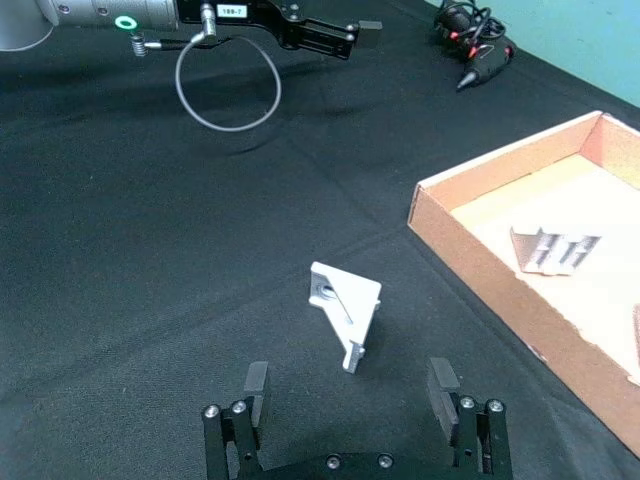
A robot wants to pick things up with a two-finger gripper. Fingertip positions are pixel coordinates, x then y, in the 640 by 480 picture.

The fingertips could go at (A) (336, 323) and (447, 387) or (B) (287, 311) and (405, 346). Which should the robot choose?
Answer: B

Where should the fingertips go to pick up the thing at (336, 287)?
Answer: [[282, 306], [406, 343]]

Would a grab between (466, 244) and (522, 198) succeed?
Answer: No

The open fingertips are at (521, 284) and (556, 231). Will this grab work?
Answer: Yes

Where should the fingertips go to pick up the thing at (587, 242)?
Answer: [[502, 273], [540, 220]]

